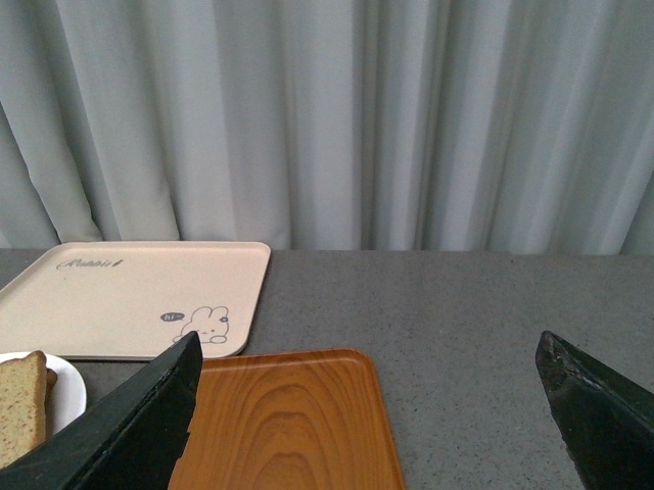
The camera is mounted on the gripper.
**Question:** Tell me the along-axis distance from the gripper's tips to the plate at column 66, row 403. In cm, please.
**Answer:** 19.6

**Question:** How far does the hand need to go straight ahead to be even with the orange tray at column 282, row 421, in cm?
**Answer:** 18.9

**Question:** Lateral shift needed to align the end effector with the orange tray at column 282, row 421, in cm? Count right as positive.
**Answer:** -5.4

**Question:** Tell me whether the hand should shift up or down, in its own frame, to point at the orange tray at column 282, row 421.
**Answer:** down

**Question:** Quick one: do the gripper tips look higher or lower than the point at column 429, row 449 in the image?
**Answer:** higher

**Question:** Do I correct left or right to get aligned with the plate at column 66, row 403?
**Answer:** left

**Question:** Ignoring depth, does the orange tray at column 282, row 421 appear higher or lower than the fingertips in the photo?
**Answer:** lower

